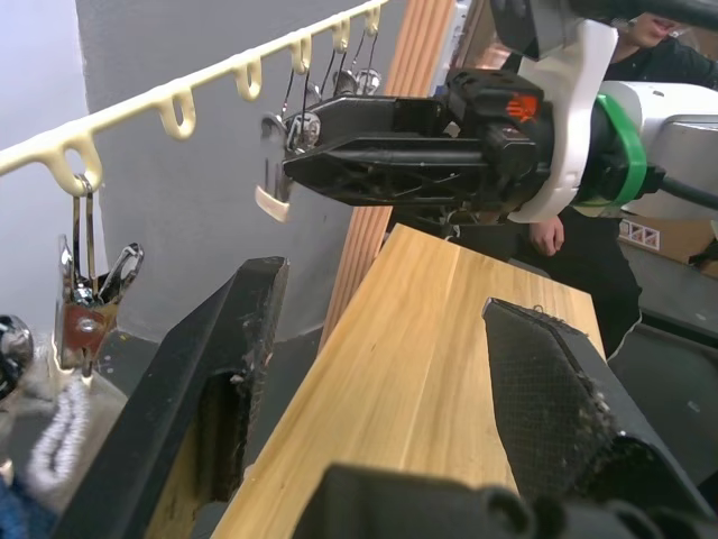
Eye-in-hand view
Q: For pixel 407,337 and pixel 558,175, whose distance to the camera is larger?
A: pixel 407,337
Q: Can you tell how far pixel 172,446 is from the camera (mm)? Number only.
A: 53
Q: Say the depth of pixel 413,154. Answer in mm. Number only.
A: 145
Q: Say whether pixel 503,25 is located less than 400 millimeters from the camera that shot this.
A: yes
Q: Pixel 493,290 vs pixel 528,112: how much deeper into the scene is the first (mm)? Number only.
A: 359
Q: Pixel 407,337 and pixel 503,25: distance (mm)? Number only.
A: 337
